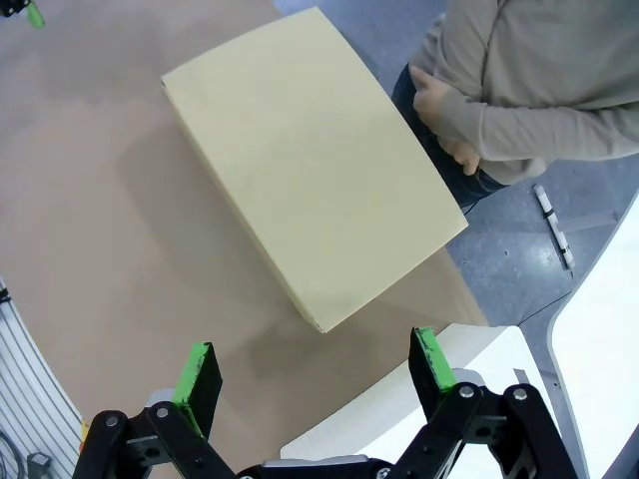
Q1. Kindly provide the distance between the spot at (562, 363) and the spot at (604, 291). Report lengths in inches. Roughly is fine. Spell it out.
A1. Eight inches

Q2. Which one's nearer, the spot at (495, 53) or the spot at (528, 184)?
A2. The spot at (495, 53)

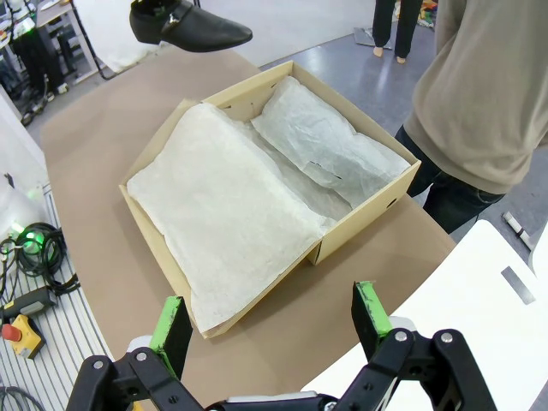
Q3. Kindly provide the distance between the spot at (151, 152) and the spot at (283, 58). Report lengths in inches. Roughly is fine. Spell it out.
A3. Eighty-three inches

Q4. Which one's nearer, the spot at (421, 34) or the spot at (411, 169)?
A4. The spot at (411, 169)

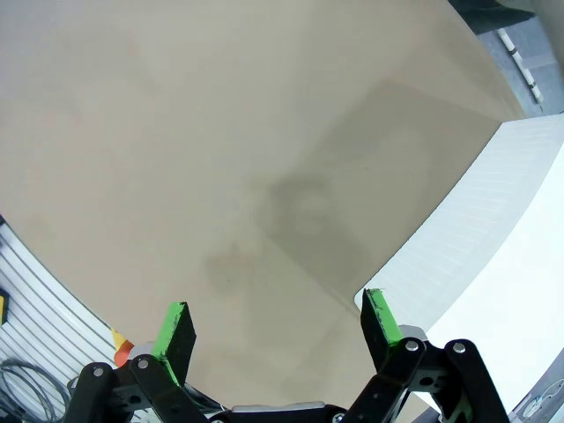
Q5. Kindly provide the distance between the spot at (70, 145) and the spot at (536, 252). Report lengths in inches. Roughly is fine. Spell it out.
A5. Nineteen inches

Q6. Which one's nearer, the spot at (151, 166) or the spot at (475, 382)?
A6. The spot at (475, 382)

